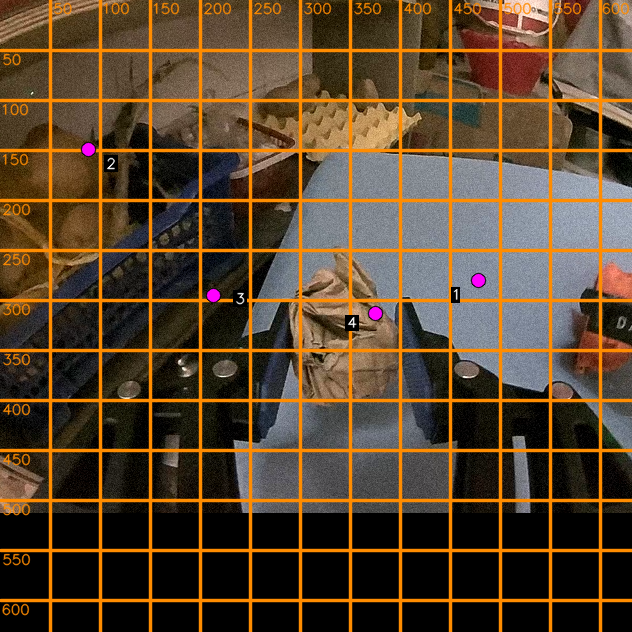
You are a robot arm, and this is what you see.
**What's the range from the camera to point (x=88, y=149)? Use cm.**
approximately 25.8 cm

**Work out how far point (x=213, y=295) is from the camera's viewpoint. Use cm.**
approximately 33.7 cm

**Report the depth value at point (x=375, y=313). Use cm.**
approximately 11.1 cm

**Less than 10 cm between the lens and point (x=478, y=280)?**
no

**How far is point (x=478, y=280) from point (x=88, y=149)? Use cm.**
approximately 37.9 cm

